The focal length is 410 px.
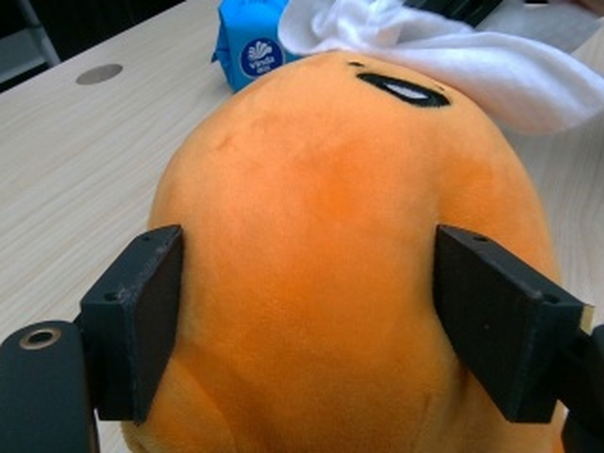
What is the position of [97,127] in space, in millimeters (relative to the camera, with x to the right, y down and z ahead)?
(-169, -82, 325)

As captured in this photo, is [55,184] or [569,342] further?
[55,184]

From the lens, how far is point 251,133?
9.4 cm

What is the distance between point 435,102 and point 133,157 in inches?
9.46

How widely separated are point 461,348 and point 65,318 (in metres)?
0.18

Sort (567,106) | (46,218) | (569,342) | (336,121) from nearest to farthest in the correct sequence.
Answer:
1. (569,342)
2. (336,121)
3. (567,106)
4. (46,218)

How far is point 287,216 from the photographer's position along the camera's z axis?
0.08 m

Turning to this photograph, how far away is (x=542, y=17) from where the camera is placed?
14.7 centimetres

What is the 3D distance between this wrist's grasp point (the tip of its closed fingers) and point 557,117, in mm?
87

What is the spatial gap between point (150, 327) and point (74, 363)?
1.6 cm

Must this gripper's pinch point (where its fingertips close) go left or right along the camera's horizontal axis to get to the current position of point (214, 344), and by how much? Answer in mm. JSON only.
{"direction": "left", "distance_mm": 18}

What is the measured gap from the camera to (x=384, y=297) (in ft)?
0.26

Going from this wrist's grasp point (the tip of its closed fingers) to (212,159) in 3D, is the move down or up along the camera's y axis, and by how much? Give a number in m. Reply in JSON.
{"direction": "up", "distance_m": 0.023}

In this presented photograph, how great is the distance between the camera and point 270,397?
0.246ft

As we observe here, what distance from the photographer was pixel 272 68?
0.31 metres

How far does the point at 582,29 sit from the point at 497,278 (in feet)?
0.41

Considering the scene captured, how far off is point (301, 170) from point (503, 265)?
43 millimetres

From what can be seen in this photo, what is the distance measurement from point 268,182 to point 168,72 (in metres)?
0.35

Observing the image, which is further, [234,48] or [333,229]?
[234,48]

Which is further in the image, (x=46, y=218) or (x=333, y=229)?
(x=46, y=218)

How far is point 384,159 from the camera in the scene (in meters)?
0.09

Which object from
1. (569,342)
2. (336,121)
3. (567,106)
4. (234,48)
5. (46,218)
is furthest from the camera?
(234,48)

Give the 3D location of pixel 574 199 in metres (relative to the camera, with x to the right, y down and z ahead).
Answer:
(0.135, -0.014, 0.213)

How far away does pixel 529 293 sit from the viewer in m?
0.07

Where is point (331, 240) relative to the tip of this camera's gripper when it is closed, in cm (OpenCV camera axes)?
(0.5, -0.5, -3.2)

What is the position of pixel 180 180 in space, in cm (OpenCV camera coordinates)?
(-2.9, -1.1, 9.6)

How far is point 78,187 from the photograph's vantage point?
26.6 cm
